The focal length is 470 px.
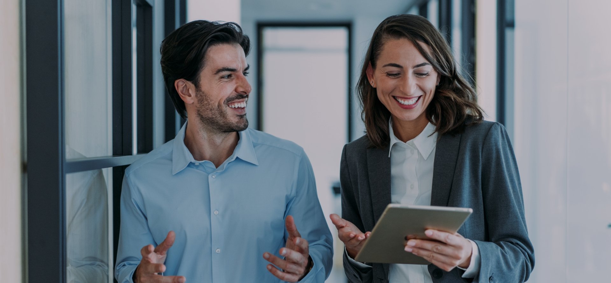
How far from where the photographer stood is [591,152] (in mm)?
1874

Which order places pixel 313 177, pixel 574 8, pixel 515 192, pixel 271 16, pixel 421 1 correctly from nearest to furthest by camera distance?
pixel 515 192 → pixel 313 177 → pixel 574 8 → pixel 421 1 → pixel 271 16

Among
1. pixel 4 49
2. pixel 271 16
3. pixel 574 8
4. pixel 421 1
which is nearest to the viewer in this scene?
pixel 4 49

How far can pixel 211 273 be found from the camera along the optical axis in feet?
4.71

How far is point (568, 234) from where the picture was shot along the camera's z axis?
2.08m

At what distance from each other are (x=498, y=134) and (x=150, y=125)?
1.35 m

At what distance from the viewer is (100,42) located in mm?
1507

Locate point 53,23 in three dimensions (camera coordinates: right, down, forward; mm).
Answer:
(-557, -261, 1037)

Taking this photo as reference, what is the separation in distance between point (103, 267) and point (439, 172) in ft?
3.62

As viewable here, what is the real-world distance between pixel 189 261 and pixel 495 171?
36.8 inches

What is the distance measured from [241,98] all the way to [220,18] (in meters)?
1.36

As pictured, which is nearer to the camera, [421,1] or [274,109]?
[421,1]

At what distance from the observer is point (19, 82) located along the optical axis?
1.02 m

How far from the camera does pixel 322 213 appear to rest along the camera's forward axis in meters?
1.52

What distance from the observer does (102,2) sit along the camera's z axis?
5.02 feet

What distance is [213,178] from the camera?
148 centimetres

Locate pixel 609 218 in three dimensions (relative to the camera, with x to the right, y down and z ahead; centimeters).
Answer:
(112, 28, 172)

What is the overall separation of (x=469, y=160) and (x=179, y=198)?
874mm

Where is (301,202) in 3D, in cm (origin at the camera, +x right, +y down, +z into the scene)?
(-1, 20, 153)

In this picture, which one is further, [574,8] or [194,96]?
[574,8]

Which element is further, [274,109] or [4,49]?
[274,109]

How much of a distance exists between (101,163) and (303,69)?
543 cm

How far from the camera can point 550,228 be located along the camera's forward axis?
2268 millimetres
